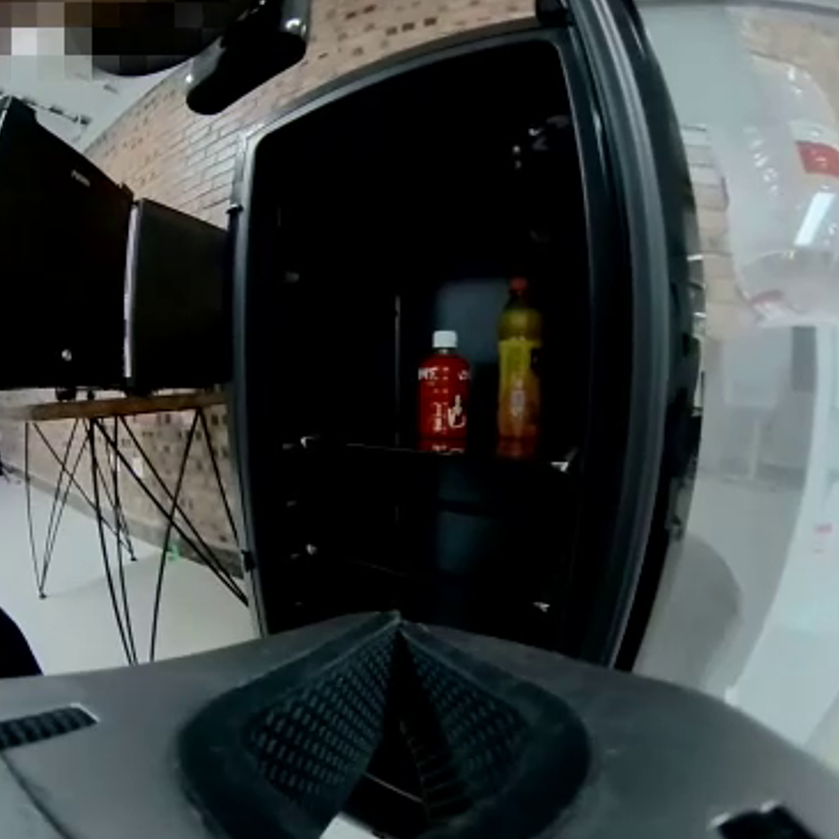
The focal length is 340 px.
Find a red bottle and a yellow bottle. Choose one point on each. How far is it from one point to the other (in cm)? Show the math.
Red bottle: pixel (444, 391), depth ≈ 41.0 cm
Yellow bottle: pixel (518, 371), depth ≈ 40.3 cm
Gap across the image ≈ 9.3 cm
Depth gap = 41.0 − 40.3 = 0.7 cm
Straight-line distance = √(gap across the image² + depth gap²) = √(9.3² + 0.7²) = 9.3 cm
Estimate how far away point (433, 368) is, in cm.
41.1
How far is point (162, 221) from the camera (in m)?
0.690
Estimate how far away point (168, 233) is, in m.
0.717
